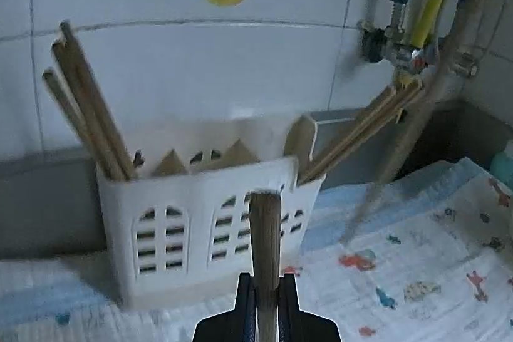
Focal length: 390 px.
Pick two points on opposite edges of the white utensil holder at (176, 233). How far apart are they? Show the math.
True size ≈ 15.5 cm
Edges: (200, 122), (229, 291)
Size in the image = √((229 - 200)² + (291 - 122)²) = 171 px
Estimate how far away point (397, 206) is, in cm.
51.5
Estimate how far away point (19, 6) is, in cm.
23.2
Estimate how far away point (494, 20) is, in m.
0.530
